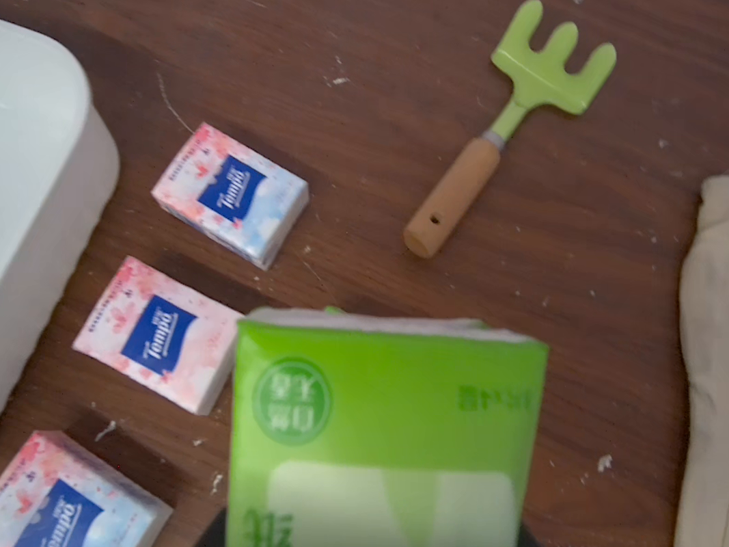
(1) Am I right that the point at (556, 253) is closer to the camera than the point at (188, 205), or not?
Solution: No
(2) Depth estimate for the point at (458, 447), please. A rough figure will do.
Solution: 7 centimetres
(3) Estimate how far the point at (559, 308) lies from the point at (363, 22) in the physical scene. A rough figure will do.
Solution: 24 centimetres
